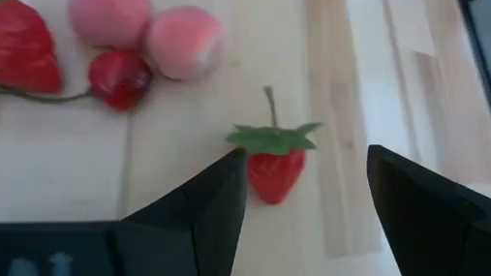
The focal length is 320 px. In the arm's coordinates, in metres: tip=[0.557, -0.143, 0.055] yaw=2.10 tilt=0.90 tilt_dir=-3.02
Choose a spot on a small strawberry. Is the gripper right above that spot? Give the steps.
Small strawberry: at (276, 168)
Spot straight below the gripper: (269, 178)
Error right in the picture ~ 0.003 m
Error up in the picture ~ 0.004 m
Picture right, in the arm's axes = (cos(yaw), sin(yaw)) = (cos(2.10), sin(2.10)) = (-0.505, 0.863)
Picture up, in the arm's axes = (-sin(yaw), cos(yaw)) = (-0.863, -0.505)
Move = error right * picture right + error up * picture up = 0.003 * (-0.505, 0.863) + 0.004 * (-0.863, -0.505) = (-0.005, 0.001) m
Goal = tip + move = (0.557, -0.143) + (-0.005, 0.001) = (0.552, -0.142) m
Length of the move = sqrt((-0.005)**2 + 0.001**2) = 0.005 m
Lined up (within 0.02 m)? 0.005 < 0.02, so yes
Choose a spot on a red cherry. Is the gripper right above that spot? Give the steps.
Red cherry: at (119, 78)
Spot straight below the gripper: (269, 178)
Error right in the picture ~ -0.065 m
Error up in the picture ~ 0.033 m
Picture right, in the arm's axes = (cos(yaw), sin(yaw)) = (cos(2.10), sin(2.10)) = (-0.505, 0.863)
Picture up, in the arm's axes = (-sin(yaw), cos(yaw)) = (-0.863, -0.505)
Move = error right * picture right + error up * picture up = -0.065 * (-0.505, 0.863) + 0.033 * (-0.863, -0.505) = (0.004, -0.073) m
Goal = tip + move = (0.557, -0.143) + (0.004, -0.073) = (0.561, -0.216) m
Length of the move = sqrt(0.004**2 + (-0.073)**2) = 0.073 m
Lined up (within 0.02 m)? 0.073 >= 0.02, so no
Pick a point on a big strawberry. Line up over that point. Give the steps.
Big strawberry: at (8, 39)
Spot straight below the gripper: (269, 178)
Error right in the picture ~ -0.100 m
Error up in the picture ~ 0.034 m
Picture right, in the arm's axes = (cos(yaw), sin(yaw)) = (cos(2.10), sin(2.10)) = (-0.505, 0.863)
Picture up, in the arm's axes = (-sin(yaw), cos(yaw)) = (-0.863, -0.505)
Move = error right * picture right + error up * picture up = -0.100 * (-0.505, 0.863) + 0.034 * (-0.863, -0.505) = (0.021, -0.103) m
Goal = tip + move = (0.557, -0.143) + (0.021, -0.103) = (0.578, -0.246) m
Length of the move = sqrt(0.021**2 + (-0.103)**2) = 0.105 m
Lined up before moving (within 0.02 m)? 0.105 >= 0.02, so no
